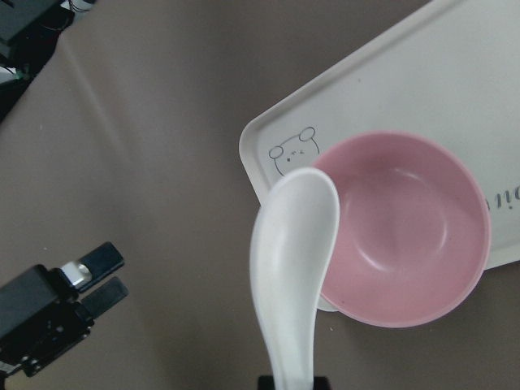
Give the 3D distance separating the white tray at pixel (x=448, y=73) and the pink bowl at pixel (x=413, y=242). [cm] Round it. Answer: 15
